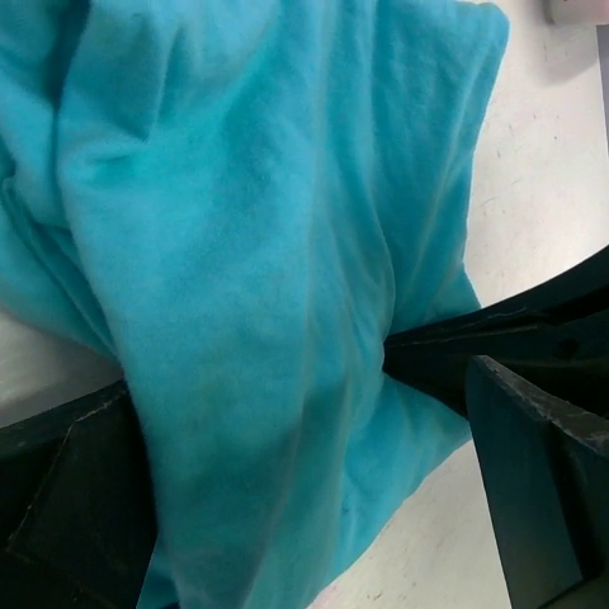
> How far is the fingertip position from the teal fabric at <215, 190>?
About 59 millimeters.
